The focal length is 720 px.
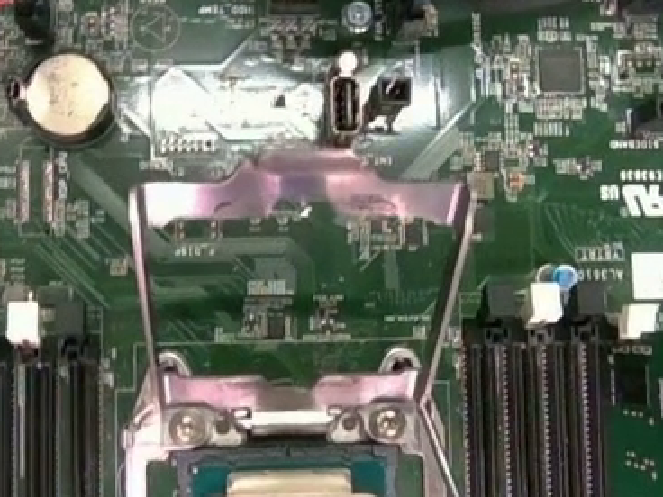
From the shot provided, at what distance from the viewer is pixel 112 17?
6.89 inches

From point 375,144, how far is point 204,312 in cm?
5.9

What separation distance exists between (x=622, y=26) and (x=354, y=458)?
13.0cm

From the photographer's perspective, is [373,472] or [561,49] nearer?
[373,472]

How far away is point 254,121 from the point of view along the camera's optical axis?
0.580 feet

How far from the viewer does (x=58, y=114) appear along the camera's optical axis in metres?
0.164

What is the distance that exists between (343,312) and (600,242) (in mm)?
68

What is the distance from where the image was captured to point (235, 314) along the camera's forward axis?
170mm

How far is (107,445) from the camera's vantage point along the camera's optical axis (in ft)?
0.526

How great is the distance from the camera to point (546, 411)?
174mm

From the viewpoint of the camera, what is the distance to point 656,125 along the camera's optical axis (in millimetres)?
187

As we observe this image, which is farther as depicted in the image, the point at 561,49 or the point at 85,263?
the point at 561,49

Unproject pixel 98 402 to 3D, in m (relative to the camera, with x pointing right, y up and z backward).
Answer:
(-0.054, -0.036, -0.161)

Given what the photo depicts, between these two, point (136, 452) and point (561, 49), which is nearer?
point (136, 452)

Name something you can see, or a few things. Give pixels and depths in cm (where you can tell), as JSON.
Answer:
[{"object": "cpu cover", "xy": [305, 189]}, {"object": "board", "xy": [555, 206], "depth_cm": 18.5}]

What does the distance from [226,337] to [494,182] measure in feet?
0.252

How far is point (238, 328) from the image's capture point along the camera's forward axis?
0.170 metres

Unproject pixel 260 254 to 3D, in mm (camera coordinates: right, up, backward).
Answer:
(-17, -2, -173)
